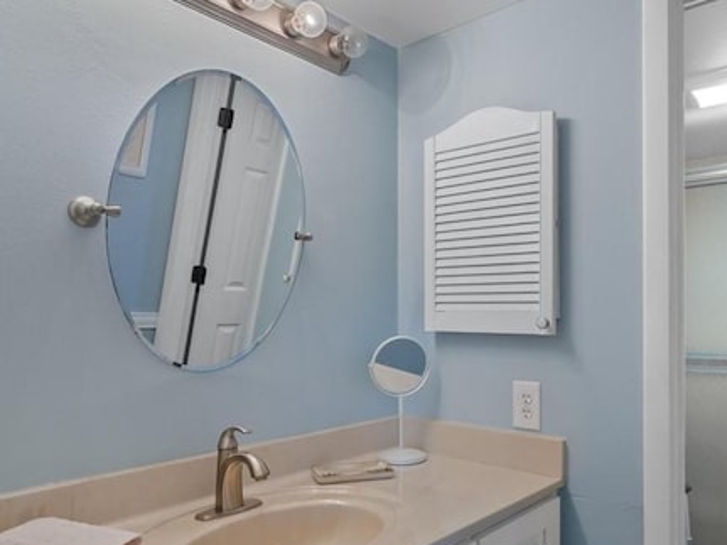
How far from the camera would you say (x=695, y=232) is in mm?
2576

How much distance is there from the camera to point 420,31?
5.66 feet

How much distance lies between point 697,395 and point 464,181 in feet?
5.83

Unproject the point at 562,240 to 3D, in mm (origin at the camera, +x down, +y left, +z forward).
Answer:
(-82, -518, 1437)

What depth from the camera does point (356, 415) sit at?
1.63 meters

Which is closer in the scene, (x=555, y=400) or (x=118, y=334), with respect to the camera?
(x=118, y=334)

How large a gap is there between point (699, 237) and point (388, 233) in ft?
5.55

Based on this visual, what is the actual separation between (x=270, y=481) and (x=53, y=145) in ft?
2.82

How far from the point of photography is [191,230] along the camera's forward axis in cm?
129

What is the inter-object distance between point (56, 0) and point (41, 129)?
242 millimetres

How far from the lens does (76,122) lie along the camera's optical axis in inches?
44.4

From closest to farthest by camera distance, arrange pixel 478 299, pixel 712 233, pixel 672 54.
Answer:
1. pixel 672 54
2. pixel 478 299
3. pixel 712 233

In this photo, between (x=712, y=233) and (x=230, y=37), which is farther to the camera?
(x=712, y=233)

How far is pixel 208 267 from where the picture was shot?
132 centimetres

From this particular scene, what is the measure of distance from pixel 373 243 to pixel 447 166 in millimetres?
324

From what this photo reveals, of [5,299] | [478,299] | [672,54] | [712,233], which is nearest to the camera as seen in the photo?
[5,299]

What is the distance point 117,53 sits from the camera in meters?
1.20

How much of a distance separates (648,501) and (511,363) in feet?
1.54

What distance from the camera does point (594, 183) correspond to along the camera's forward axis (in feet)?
4.55

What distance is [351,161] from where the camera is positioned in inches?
66.2

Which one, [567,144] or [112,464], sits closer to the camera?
[112,464]

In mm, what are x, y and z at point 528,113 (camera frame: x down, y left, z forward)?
(-410, -431, 1461)

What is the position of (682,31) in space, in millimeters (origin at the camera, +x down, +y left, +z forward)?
(-563, -747, 1302)
